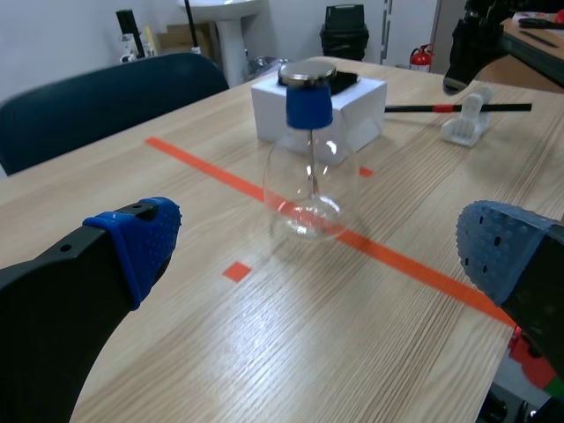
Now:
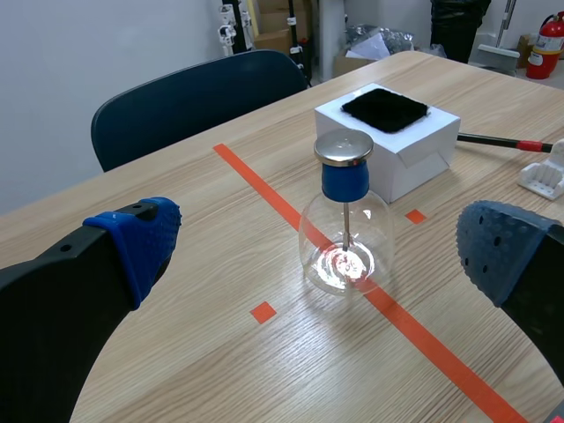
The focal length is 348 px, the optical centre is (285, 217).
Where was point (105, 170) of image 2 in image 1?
[10, 172]
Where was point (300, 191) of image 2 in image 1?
[247, 166]
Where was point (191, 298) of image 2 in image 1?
hidden
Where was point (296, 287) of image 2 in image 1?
[266, 244]
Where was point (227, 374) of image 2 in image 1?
[212, 336]
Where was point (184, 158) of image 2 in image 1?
[111, 153]
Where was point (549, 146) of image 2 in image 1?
[459, 106]
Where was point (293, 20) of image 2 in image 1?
[198, 50]
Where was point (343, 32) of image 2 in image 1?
[245, 64]
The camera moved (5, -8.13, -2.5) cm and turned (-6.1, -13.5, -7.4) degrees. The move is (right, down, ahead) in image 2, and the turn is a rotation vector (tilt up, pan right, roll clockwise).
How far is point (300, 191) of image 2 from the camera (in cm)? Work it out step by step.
Same point in image 1: (247, 166)
Lens distortion: small
With the camera's turn undone = (247, 166) rotated by (6.1, 13.5, 7.4) degrees = (339, 128)
Disparity in y = 128 - 191 = -63 px
Pixels from centre = 128 - 217 = -89 px
Depth = (focal length × move down - pixels from centre × move ahead) / disparity = (348 × (-8.13) - (-89) × (-2.5)) / (-63) = (-2829.24 - 222.5) / (-63) = -3051.74 / (-63) = 48.4 cm
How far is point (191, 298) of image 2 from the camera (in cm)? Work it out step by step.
Same point in image 1: hidden, so can't triangulate
Estimated depth ≈ 37.1 cm
